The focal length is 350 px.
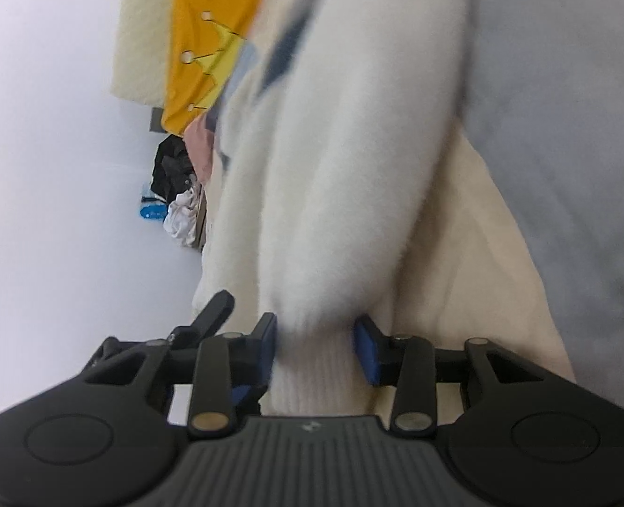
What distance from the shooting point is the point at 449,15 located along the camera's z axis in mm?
106

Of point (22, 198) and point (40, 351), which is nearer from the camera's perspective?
point (40, 351)

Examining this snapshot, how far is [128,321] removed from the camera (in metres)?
1.254

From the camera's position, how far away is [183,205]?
4.421ft

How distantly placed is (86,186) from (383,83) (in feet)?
5.772

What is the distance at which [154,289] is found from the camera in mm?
1368

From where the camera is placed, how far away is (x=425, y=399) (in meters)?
0.066

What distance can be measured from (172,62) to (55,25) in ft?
2.068

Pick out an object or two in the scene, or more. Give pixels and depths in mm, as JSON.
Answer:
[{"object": "yellow cloth", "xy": [204, 52], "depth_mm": 898}]

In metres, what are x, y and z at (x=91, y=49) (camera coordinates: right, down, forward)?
(-0.887, -0.801, 1.001)

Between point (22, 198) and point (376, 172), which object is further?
point (22, 198)

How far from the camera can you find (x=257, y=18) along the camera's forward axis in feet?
2.244

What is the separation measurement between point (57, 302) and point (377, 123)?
4.960 feet

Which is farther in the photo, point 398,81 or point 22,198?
point 22,198

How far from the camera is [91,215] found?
54.36 inches

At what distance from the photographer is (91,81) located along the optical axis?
112.3 centimetres

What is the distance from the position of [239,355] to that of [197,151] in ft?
3.412

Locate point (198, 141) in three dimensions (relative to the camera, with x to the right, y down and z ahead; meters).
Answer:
(-0.353, -0.345, 0.996)
